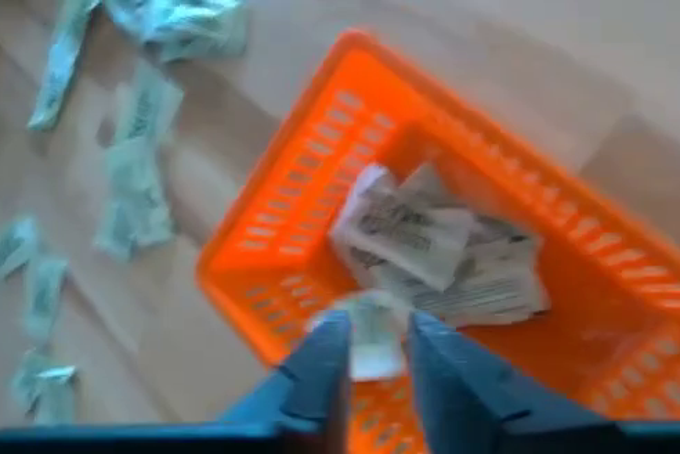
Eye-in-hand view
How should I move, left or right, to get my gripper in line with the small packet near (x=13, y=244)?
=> left
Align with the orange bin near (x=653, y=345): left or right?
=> right
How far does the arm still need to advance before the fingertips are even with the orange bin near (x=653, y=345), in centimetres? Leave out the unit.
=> 3.4
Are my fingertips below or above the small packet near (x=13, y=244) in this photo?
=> Below.
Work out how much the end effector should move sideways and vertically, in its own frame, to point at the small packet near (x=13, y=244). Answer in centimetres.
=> 26.3 left, 5.9 down
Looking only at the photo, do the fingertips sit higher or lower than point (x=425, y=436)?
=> Higher.
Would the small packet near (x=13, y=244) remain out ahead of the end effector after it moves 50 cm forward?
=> No.
